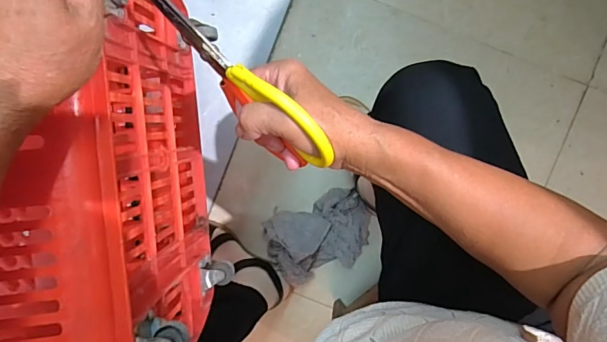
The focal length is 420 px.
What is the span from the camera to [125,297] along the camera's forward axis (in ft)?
1.01

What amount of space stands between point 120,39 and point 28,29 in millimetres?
103

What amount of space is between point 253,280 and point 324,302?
17.5 centimetres

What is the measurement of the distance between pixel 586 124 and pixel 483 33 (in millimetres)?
268

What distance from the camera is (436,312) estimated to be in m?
0.41

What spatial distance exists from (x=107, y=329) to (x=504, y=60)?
2.520ft

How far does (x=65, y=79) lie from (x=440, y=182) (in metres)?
0.25

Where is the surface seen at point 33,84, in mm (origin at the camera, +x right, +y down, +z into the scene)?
(-143, -48, 240)

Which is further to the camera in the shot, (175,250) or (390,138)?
(175,250)

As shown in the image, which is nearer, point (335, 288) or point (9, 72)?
point (9, 72)

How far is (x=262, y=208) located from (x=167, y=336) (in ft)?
1.76

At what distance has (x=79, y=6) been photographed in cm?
24.7

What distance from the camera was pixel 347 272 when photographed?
2.819ft

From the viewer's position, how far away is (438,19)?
2.527 feet

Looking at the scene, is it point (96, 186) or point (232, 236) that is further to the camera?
point (232, 236)

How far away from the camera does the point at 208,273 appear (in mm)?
453

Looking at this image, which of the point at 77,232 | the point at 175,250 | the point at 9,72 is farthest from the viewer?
the point at 175,250

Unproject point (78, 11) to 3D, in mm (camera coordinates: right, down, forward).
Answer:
(-125, -90, 245)

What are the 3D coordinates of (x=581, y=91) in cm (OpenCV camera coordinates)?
(54.2, -15.3, 74.3)

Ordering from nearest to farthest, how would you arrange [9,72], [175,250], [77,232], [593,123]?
1. [9,72]
2. [77,232]
3. [175,250]
4. [593,123]

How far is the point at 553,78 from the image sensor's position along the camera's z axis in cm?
75.2

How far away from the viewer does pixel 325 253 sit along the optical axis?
83.1cm

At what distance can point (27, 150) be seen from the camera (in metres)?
0.28
